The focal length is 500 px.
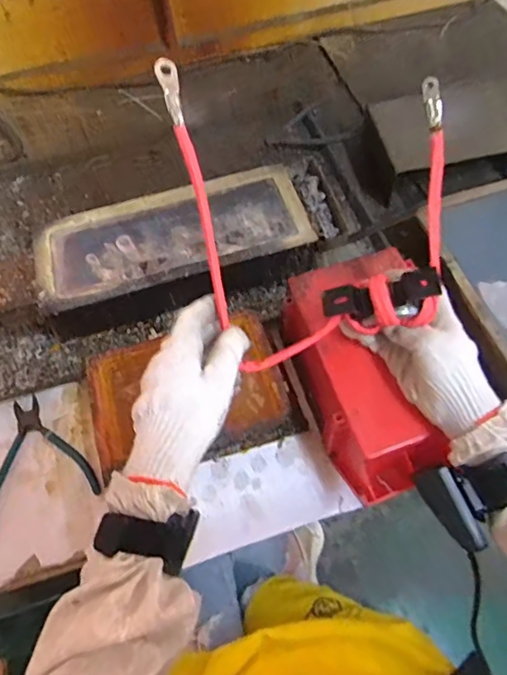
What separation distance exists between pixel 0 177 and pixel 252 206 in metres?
0.447

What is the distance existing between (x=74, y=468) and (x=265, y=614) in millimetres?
257

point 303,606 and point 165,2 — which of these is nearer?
point 303,606

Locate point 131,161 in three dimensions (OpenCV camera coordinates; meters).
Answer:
(-0.203, -0.293, 0.803)

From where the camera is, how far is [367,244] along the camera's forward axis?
2.371ft

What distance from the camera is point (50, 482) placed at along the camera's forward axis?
1.926 ft

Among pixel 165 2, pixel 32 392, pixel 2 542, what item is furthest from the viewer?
pixel 165 2

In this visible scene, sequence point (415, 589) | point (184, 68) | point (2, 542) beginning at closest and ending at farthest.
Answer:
point (2, 542), point (184, 68), point (415, 589)

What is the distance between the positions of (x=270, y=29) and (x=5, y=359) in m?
0.796

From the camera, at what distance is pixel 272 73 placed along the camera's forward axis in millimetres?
928

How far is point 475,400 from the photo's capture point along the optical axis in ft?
1.407

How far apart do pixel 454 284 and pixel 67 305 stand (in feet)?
1.550

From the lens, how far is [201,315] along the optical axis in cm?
41.8

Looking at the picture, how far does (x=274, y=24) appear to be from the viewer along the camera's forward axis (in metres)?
0.943

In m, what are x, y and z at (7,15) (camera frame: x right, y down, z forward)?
(-0.426, -0.556, 0.804)

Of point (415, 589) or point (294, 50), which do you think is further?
point (415, 589)

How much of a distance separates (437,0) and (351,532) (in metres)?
1.278

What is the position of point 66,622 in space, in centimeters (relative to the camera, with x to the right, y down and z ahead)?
(-11.0, 16.5, 32.1)

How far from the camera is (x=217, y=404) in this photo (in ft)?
1.252

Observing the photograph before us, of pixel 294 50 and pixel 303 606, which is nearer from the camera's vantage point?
pixel 303 606

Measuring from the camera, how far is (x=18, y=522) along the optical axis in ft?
1.872

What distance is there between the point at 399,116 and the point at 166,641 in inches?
26.15

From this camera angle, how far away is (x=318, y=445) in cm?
58.9
